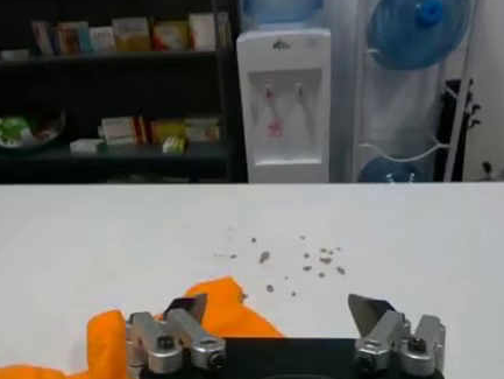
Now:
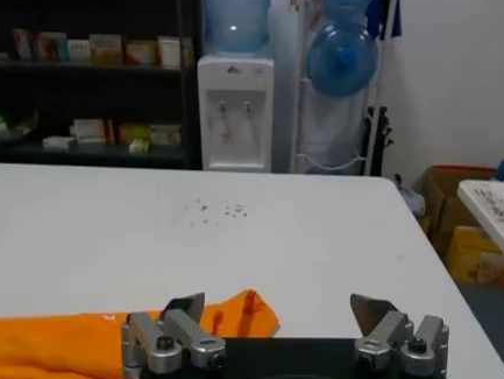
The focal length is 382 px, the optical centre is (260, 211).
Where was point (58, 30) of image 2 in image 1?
[79, 19]
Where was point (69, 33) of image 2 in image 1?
[90, 21]
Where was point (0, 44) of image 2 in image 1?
[21, 40]
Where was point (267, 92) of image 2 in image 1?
[323, 69]
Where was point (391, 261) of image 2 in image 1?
out of view
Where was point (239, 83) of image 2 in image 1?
[288, 60]
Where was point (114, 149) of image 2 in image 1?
[146, 150]
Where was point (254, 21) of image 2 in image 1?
out of view
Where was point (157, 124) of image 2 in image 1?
[193, 117]
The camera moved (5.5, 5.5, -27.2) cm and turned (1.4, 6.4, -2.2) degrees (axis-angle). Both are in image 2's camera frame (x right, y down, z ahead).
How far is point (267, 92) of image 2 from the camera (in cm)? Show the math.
In image 1: (323, 69)
Lens distortion: small
With the camera's turn undone = (323, 69) rotated by (-1.4, -6.4, 2.2) degrees = (285, 83)
Parallax in x = 285 - 267 = 18 px
Pixels from centre = 285 - 260 = 25 px
Depth = (focal length * move right - pixels from centre * move ahead) / parallax = (382 * 5.5 - 25 * (-27.2)) / 18 = (2101 - (-680)) / 18 = 2781 / 18 = 154.5 cm
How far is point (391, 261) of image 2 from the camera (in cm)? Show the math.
In image 1: out of view, so can't triangulate
Estimated depth ≈ 49.8 cm
